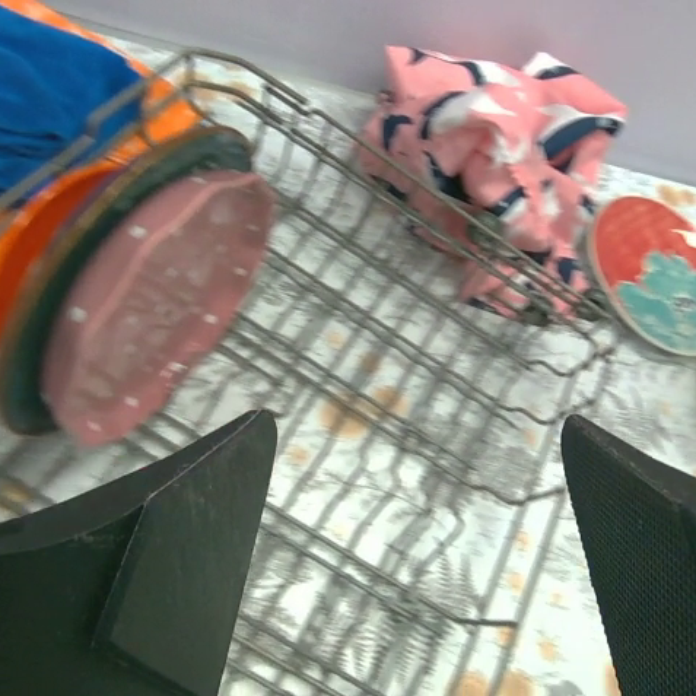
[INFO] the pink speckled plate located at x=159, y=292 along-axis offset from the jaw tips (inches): 6.5
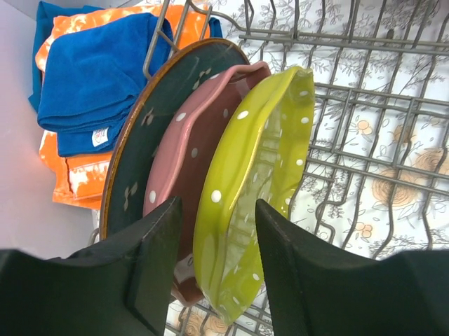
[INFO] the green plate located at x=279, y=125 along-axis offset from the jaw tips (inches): 4.1
